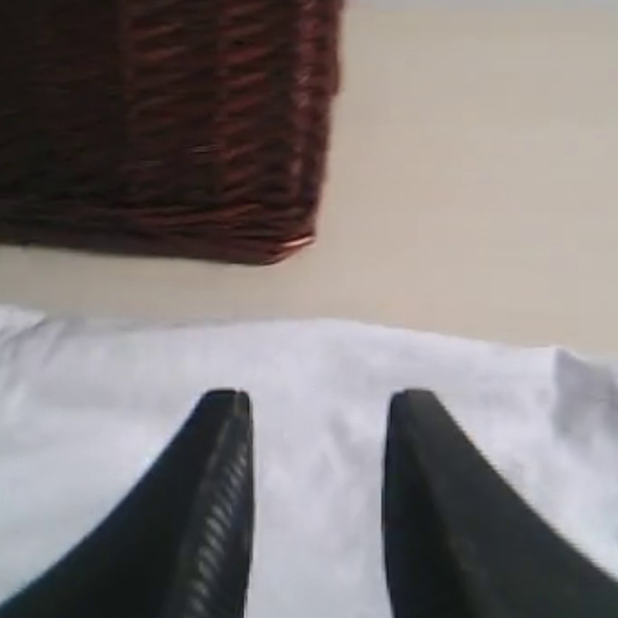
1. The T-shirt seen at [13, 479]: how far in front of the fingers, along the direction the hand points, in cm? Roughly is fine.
About 23 cm
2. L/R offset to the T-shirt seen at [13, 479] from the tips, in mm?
Left 130 mm
